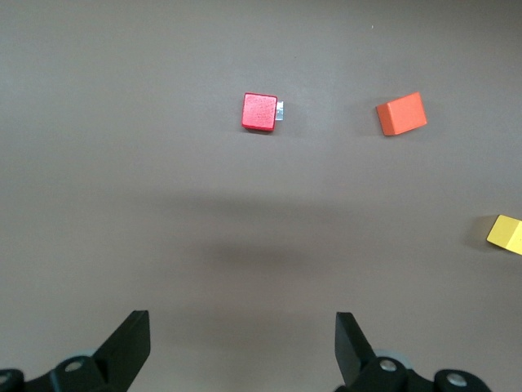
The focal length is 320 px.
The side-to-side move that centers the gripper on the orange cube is 8.4 inches to the right.
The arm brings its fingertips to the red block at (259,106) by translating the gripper 0.2 inches to the right, 6.8 inches up and 12.5 inches forward.
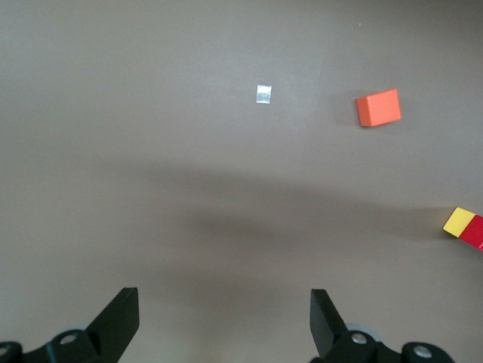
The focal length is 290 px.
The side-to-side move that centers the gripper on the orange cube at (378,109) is 8.9 inches to the right.
